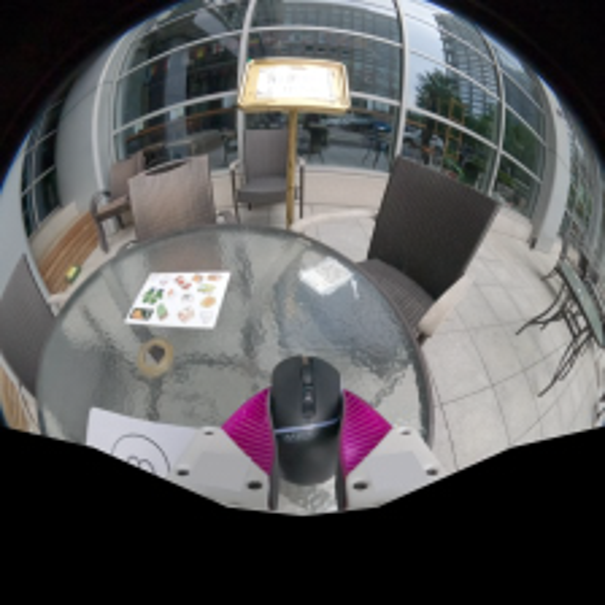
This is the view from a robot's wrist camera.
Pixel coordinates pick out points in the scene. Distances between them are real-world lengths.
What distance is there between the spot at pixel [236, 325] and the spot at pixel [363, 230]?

210.1 centimetres.

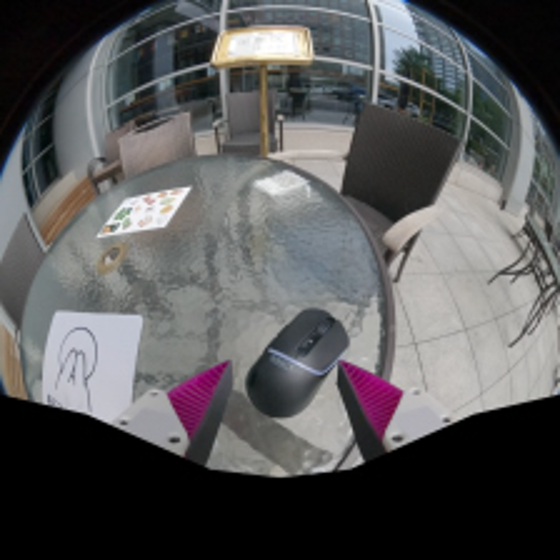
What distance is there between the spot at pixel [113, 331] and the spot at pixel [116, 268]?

12.5 centimetres.

